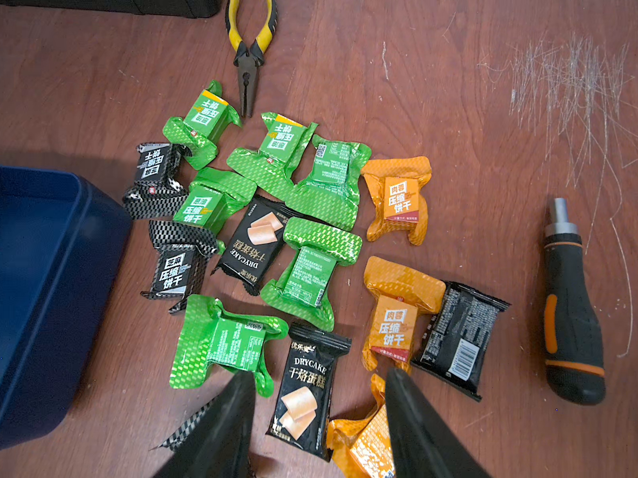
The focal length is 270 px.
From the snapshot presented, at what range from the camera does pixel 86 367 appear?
0.238 meters

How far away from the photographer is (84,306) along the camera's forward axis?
0.221m

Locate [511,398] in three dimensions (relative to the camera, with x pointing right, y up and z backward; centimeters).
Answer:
(15.4, -11.8, -21.2)

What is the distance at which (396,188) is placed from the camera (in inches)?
9.65

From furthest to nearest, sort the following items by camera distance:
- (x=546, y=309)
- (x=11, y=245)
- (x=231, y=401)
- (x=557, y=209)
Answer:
1. (x=11, y=245)
2. (x=557, y=209)
3. (x=546, y=309)
4. (x=231, y=401)

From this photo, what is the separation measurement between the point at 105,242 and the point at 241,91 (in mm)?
193

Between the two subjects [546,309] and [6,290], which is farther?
[6,290]

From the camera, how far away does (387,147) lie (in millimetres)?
279

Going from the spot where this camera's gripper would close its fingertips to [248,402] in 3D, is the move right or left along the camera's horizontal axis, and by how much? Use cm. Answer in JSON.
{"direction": "left", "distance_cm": 2.4}

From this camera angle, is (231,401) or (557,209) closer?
(231,401)

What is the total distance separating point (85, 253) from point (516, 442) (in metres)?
0.361

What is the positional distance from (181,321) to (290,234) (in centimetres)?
12.0

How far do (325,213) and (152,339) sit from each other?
0.606 feet

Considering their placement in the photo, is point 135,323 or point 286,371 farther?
point 135,323

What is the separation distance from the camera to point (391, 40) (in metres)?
0.320

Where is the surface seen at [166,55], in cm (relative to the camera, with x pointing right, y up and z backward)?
(-18.4, 20.6, -32.5)

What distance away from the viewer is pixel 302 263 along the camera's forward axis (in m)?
0.230

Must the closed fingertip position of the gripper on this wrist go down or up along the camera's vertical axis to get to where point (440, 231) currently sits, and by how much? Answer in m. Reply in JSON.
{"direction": "up", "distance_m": 0.056}

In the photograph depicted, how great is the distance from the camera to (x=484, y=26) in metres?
0.321

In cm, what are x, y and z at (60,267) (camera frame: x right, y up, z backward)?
(-18.6, -1.9, -19.8)

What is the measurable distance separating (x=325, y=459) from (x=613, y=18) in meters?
0.548

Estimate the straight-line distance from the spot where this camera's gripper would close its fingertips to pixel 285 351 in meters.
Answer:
0.144

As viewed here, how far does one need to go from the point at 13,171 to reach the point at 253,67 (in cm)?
23.6

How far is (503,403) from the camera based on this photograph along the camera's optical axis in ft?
0.692

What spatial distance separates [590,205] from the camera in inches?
9.93

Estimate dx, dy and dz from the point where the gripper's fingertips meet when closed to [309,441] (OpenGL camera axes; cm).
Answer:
(-1.0, -8.6, -9.9)

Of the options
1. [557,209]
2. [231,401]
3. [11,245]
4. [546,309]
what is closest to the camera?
[231,401]
